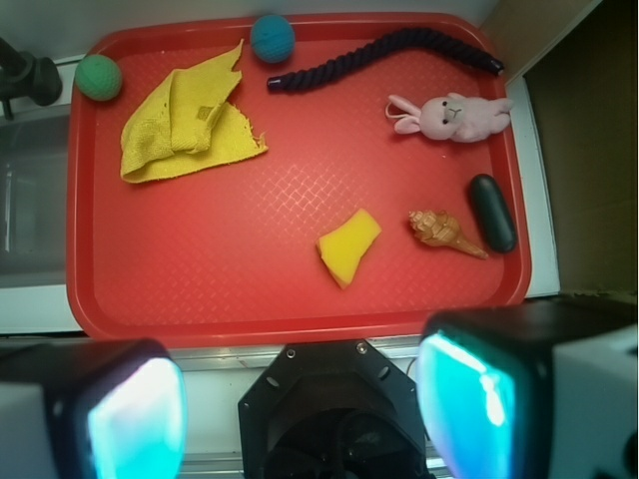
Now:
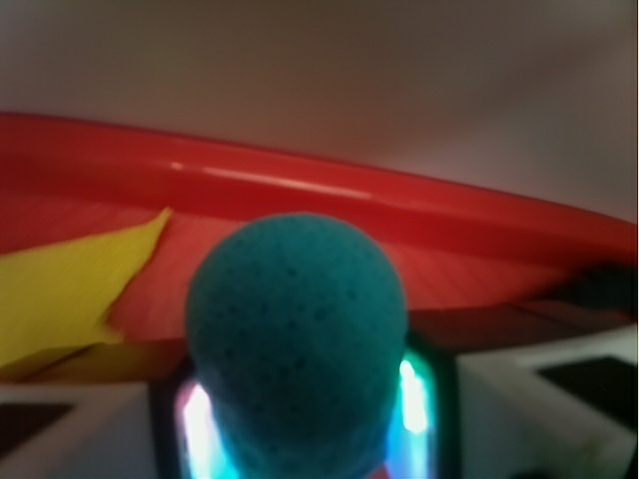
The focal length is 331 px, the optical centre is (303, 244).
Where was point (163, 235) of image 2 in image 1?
[242, 49]
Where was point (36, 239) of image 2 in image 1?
[202, 58]
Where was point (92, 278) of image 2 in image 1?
[223, 64]
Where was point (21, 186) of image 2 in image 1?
[192, 43]
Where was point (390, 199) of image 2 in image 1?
[313, 20]
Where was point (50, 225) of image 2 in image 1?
[205, 53]
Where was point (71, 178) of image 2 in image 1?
[210, 36]
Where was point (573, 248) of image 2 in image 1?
[393, 26]
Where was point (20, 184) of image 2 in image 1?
[192, 42]
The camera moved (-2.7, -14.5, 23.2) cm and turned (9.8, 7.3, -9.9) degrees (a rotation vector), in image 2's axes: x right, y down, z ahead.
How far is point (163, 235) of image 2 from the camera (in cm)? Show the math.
Same point in image 1: (242, 49)
Lens distortion: too large to triangulate
Depth by eye ~ 10.5 cm
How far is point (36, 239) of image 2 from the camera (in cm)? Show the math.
Same point in image 1: (202, 58)
Lens distortion: too large to triangulate
Depth by eye ~ 9.9 cm
